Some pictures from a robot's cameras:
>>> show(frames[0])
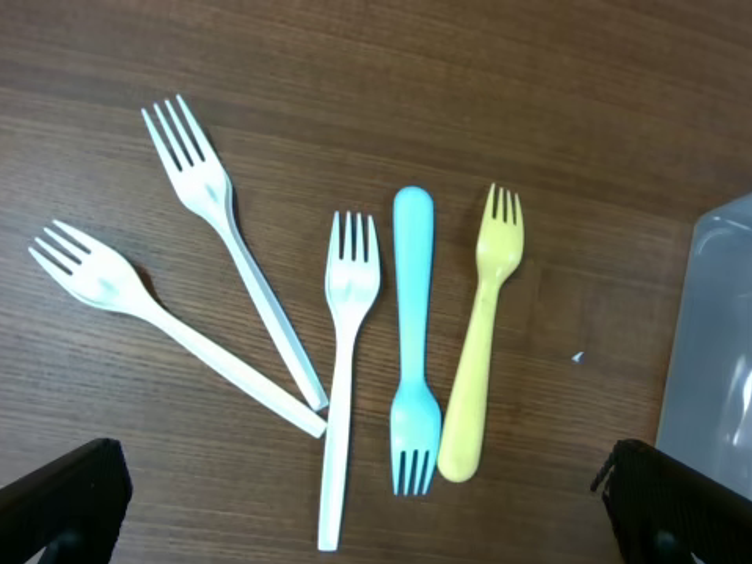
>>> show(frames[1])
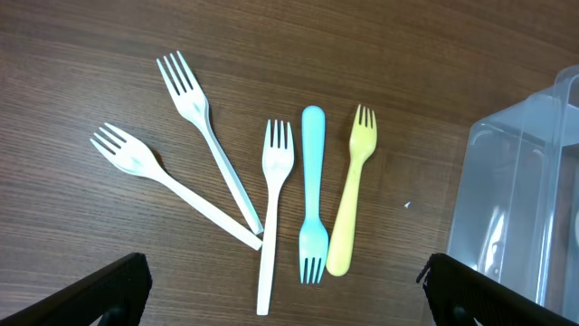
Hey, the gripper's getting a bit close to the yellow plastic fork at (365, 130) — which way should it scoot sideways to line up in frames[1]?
right

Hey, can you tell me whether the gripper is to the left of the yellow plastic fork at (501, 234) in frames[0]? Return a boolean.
true

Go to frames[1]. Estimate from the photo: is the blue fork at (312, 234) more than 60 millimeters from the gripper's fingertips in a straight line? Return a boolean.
true

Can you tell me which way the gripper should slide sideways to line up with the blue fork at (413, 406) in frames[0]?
right

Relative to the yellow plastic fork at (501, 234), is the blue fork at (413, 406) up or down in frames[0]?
down

